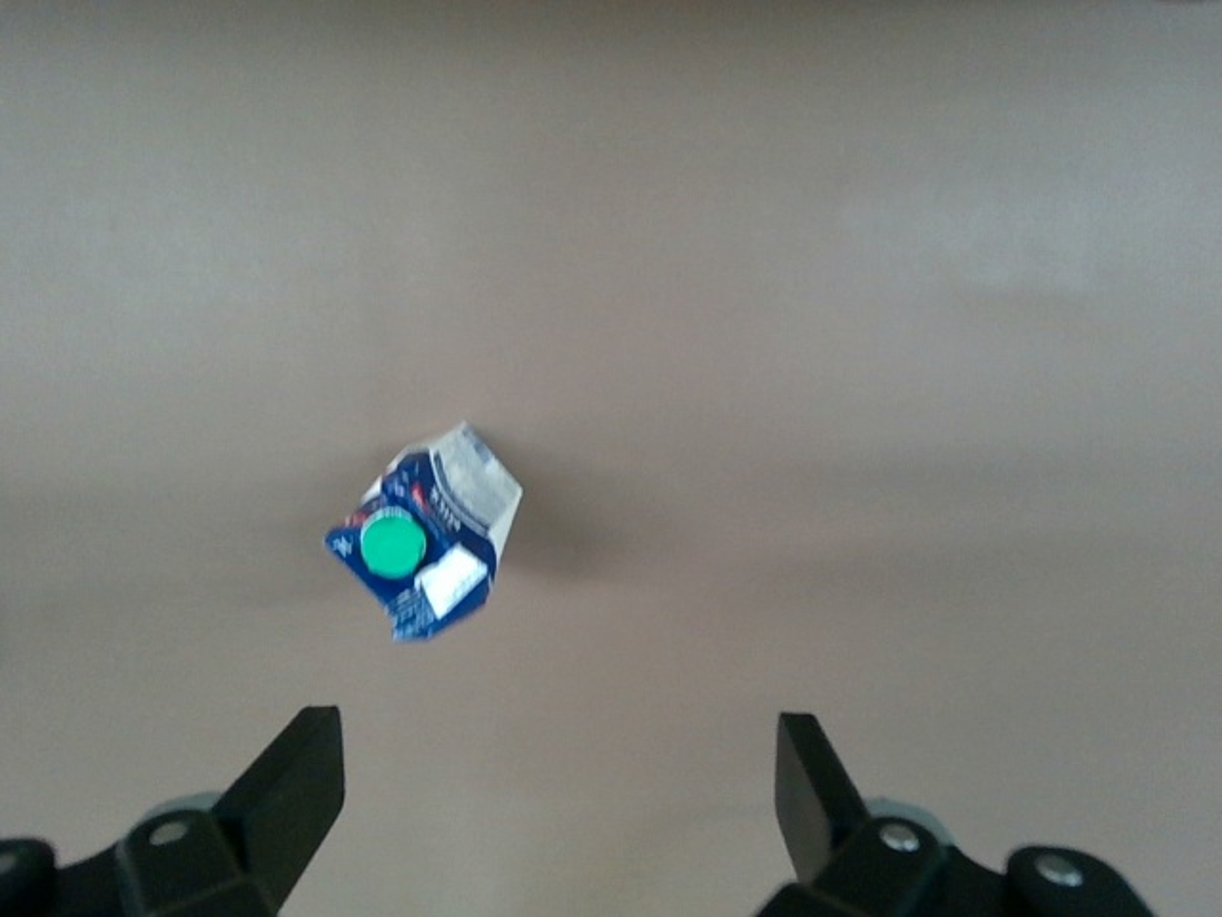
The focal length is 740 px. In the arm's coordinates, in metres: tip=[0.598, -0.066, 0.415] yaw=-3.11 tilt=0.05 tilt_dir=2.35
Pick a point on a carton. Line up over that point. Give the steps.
Carton: at (424, 532)
Where the gripper would land: (578, 457)
Gap right in the image ~ -0.079 m
Gap up in the image ~ -0.010 m
Image right, in the arm's axes = (cos(yaw), sin(yaw)) = (cos(-3.11), sin(-3.11)) = (-1.000, -0.032)
Image up, in the arm's axes = (-sin(yaw), cos(yaw)) = (0.032, -1.000)
Move = gap right * image right + gap up * image up = -0.079 * (-1.000, -0.032) + (-0.010) * (0.032, -1.000) = (0.079, 0.013) m
Target = tip + move = (0.598, -0.066) + (0.079, 0.013) = (0.677, -0.053) m
Distance to move = sqrt(0.079**2 + 0.013**2) = 0.080 m
Already lined up (within 0.02 m)? 0.080 >= 0.02, so no
